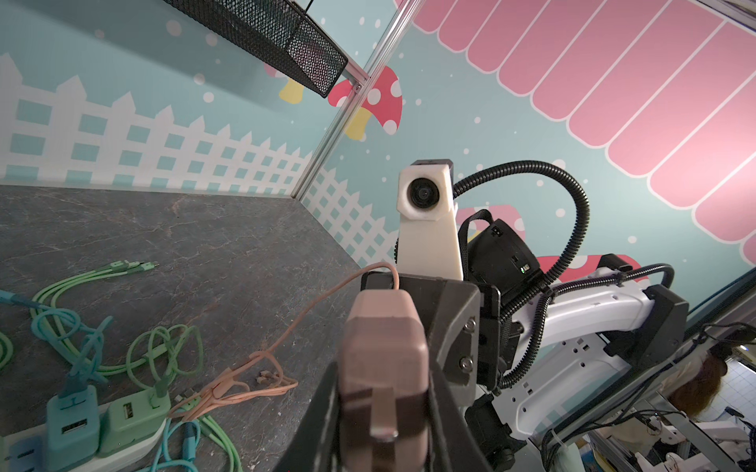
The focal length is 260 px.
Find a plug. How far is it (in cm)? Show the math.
Position in the image: (135, 415)
Opposite edges: (120, 398), (139, 441)
Span in the image = √((139 - 120)² + (441 - 398)²) = 47 px
Real span ≈ 4.3 cm
Depth = focal length · real span / span in the image = 260 · 4.3 / 47 = 23.8 cm
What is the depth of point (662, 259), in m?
0.593
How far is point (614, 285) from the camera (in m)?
0.339
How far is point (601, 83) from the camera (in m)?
0.612
